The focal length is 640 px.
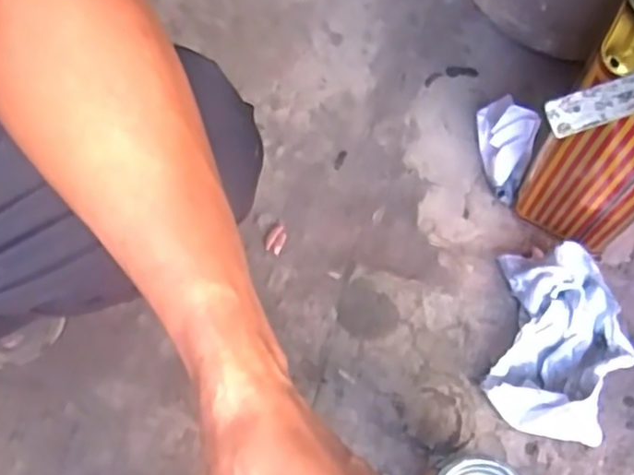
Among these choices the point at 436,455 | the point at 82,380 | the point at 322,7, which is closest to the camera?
the point at 436,455

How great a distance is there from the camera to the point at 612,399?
22.45 inches

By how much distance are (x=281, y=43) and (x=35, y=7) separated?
1.448 feet

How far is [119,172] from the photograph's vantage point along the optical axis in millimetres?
317

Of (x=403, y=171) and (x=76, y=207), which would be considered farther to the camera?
(x=403, y=171)

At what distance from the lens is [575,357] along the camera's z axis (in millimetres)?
565

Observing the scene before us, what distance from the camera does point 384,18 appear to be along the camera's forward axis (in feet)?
2.351

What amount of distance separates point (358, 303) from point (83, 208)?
33.4cm

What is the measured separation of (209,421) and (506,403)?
343mm

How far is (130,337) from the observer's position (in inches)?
24.92

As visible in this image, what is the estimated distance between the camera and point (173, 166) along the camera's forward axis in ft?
1.061

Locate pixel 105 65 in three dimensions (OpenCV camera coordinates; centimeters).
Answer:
(-9.3, -7.6, 31.6)

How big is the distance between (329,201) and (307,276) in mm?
82

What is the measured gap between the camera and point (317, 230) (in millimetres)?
654

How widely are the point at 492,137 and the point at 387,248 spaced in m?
0.147

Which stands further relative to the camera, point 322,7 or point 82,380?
point 322,7

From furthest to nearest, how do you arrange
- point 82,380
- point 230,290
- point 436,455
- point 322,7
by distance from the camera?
point 322,7 > point 82,380 > point 436,455 > point 230,290

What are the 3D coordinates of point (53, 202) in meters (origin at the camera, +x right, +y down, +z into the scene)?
(-0.142, -0.017, 0.377)

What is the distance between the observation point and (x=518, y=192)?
2.045 ft

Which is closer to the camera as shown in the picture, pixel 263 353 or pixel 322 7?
pixel 263 353

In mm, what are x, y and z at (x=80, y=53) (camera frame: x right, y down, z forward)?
(-103, -80, 313)

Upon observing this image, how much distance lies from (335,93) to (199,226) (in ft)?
1.358

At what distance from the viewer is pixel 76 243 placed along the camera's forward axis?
388 mm
